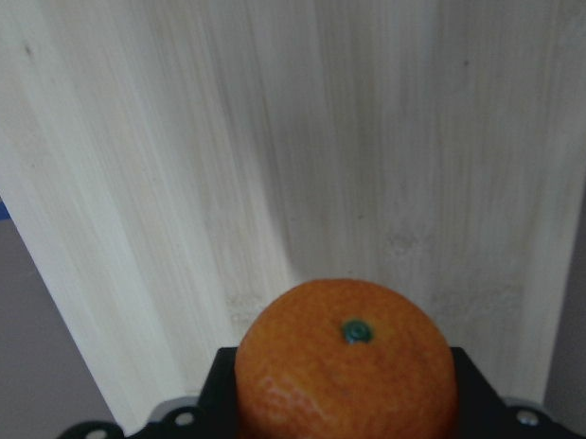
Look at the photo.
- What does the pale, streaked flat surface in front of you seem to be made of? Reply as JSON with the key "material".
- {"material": "wood"}
- The spot at pixel <405, 261> farther than the spot at pixel <435, 114> by? A rough figure will do.
- 3 cm farther.
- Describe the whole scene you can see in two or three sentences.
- A round orange fruit with a small green stem spot sits at the bottom of the view, between the dark parts of your gripper. Behind it is a pale board with wood grain and a soft shadow across it. Plain grey areas show beyond the board on both sides, with a bit of blue at the left edge.
- Compared with the orange at <346, 363>, is the board at <321, 135> closer to the camera? Yes or no?
- No
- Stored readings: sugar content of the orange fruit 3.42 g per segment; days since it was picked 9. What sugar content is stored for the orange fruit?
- The stored sugar content of the orange fruit is 3.42 g per segment.
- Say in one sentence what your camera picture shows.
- An orange citrus fruit is seen close up at the bottom of the view, in front of a pale wooden board, with dark gripper parts on either side of it.
- Quick one: depth of the spot at pixel <36, 325>? A rough figure will do.
- The camera is 25 cm from the spot at pixel <36, 325>.
